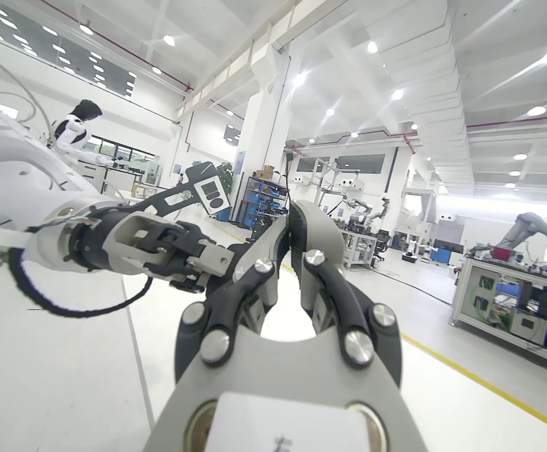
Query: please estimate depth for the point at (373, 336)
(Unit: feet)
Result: 0.2 ft
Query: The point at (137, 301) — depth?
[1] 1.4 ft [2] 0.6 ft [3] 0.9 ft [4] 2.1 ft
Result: 1
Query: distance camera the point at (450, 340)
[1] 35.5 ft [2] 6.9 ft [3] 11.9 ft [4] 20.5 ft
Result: 2
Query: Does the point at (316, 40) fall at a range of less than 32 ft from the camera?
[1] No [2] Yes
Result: 2
